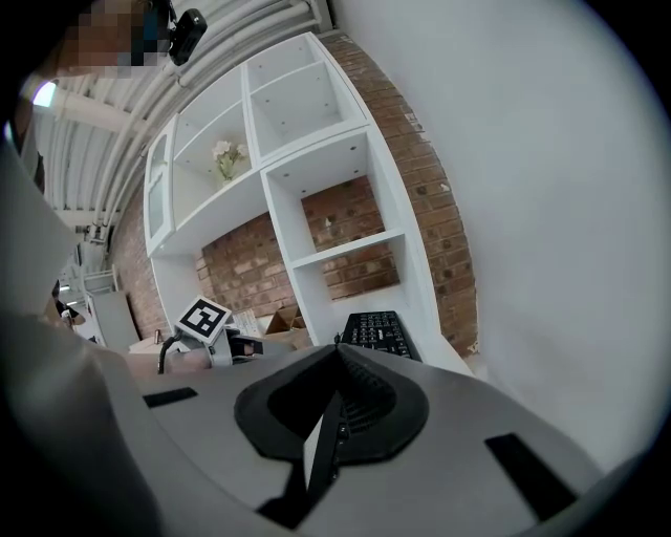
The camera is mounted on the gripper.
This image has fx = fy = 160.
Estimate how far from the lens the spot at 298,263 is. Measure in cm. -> 34.9 centimeters.
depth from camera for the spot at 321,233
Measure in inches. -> 25.4 inches.
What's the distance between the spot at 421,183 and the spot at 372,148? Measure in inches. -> 14.7 inches.
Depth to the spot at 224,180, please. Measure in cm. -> 50.1 centimeters.
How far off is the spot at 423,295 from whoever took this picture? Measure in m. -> 0.307 meters.
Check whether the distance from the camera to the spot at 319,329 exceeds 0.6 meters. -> No.
